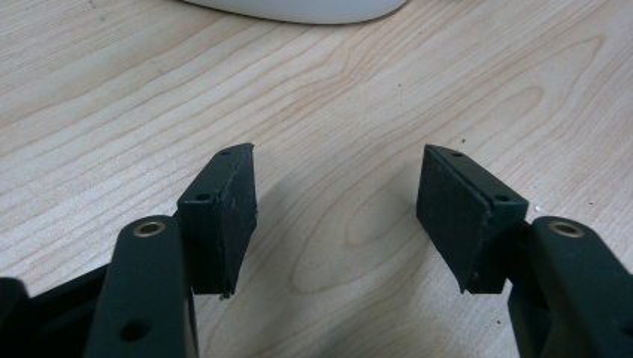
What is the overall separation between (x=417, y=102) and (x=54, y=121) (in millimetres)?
139

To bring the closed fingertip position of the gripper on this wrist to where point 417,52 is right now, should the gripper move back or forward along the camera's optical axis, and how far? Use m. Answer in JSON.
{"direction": "forward", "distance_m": 0.029}

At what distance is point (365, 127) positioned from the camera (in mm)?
122

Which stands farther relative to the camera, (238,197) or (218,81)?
(218,81)

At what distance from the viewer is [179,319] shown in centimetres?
4.2

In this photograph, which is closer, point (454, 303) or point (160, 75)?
point (454, 303)

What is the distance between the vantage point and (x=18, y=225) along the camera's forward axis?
10.3 centimetres

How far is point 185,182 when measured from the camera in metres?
0.111

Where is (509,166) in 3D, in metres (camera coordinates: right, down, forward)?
(0.070, -0.005, 0.116)

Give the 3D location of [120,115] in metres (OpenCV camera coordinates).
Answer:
(-0.075, -0.024, 0.122)

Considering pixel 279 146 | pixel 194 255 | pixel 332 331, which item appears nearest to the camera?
pixel 194 255

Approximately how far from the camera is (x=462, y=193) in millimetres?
62

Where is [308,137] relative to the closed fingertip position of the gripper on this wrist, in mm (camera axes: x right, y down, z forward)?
(-13, -17, 8)

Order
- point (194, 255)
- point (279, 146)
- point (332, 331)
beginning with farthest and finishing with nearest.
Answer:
point (279, 146) > point (332, 331) > point (194, 255)

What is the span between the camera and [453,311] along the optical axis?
3.70 inches

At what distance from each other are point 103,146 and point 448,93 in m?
0.133

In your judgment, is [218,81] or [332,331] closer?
[332,331]

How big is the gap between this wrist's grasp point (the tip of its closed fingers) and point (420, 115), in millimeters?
43

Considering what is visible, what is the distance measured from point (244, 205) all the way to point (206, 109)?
6.4 centimetres

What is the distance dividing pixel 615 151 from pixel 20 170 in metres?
0.214

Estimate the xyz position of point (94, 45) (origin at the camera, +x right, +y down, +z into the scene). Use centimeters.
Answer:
(-9.5, -5.7, 13.8)

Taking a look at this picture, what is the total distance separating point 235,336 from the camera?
9.1 cm

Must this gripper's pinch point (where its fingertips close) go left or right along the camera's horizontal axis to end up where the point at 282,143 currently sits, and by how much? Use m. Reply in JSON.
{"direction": "left", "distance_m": 0.022}

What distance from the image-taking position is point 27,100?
4.88 inches

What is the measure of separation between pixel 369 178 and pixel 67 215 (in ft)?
0.330

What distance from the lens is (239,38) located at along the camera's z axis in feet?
0.464
